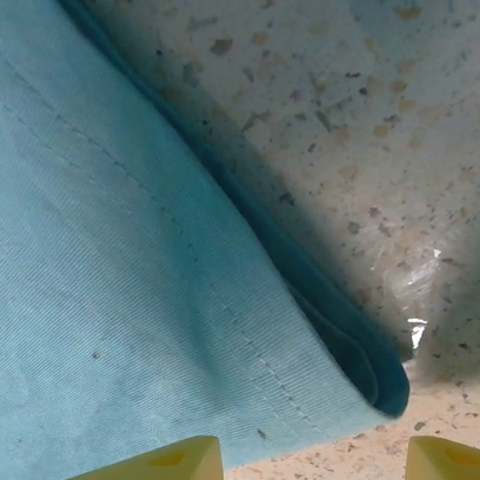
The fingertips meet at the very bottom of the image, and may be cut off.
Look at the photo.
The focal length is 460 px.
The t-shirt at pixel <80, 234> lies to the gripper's left.
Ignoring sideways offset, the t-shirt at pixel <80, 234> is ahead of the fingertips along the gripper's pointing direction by 0.020m.
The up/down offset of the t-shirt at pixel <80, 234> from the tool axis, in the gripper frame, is 0.041m up.
